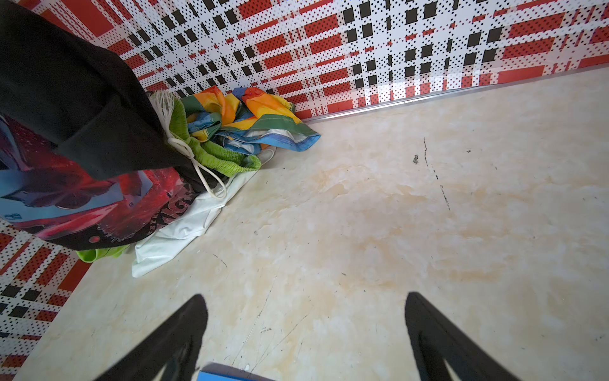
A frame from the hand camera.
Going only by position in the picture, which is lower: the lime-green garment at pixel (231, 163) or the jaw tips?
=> the jaw tips
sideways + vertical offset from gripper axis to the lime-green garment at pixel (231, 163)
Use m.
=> left 0.142 meters, down 0.061 meters
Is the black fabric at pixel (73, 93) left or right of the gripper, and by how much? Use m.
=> left 0.230 meters
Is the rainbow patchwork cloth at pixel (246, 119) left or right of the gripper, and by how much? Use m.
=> left 0.125 meters
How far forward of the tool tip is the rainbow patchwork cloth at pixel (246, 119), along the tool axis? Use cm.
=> 40.1 centimeters
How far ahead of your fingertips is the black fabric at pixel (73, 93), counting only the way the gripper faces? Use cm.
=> 16.8 centimeters
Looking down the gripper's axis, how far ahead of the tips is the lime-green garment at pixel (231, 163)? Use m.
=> 0.326 meters
